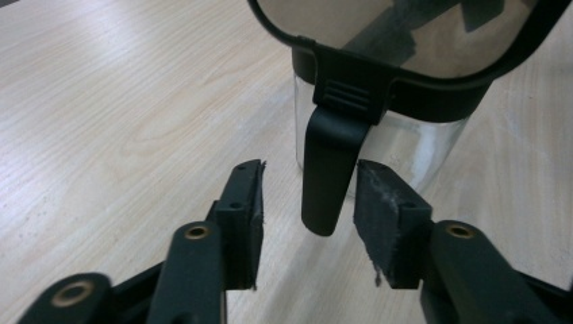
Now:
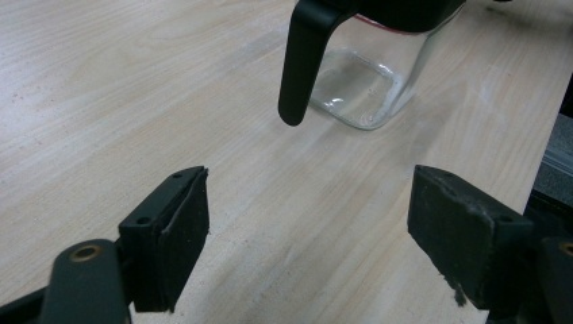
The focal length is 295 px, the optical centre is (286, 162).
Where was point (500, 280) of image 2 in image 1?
on the gripper
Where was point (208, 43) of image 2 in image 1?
[201, 134]
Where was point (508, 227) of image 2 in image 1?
on the gripper
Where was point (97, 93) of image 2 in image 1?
[89, 229]
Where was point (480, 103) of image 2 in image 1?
[513, 141]
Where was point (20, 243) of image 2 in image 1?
out of view
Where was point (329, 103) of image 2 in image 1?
hidden
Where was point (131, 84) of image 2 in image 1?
[125, 207]
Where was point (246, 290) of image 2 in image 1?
out of view
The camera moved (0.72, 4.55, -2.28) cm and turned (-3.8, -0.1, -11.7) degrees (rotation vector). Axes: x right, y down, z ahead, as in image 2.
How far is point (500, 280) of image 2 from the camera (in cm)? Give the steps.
Match in image 1: it moves with the camera, so can't triangulate
Depth: about 6.5 cm
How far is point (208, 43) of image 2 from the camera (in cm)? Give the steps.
Match in image 1: (201, 134)
Lens distortion: small
Corrected for the turn = (201, 134) rotated by (3.8, 0.1, 11.7) degrees = (210, 97)
Shift in y = 97 - 43 = 54 px
Pixels from centre = 97 - 162 = -65 px
Depth = (focal length * move down - pixels from centre * move ahead) / shift = (295 * 4.55 - (-65) * (-2.28)) / 54 = (1342.25 - 148.2) / 54 = 1194.05 / 54 = 22.1 cm
